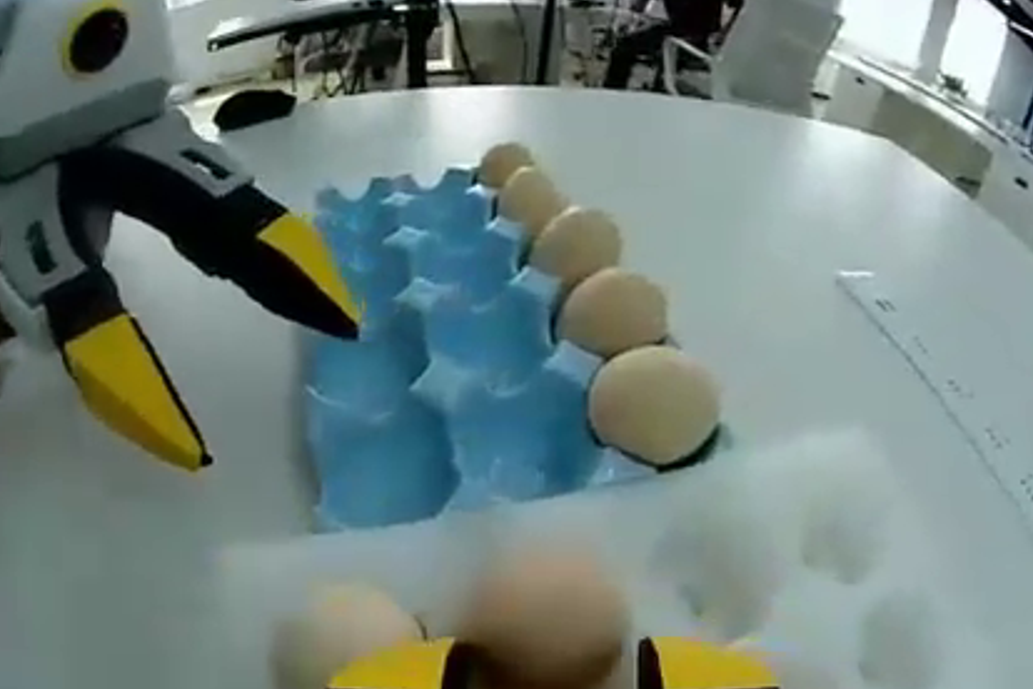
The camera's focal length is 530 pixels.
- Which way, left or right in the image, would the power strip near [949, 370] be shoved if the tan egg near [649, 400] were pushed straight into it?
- right
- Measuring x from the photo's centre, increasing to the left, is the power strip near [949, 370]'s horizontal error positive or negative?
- negative
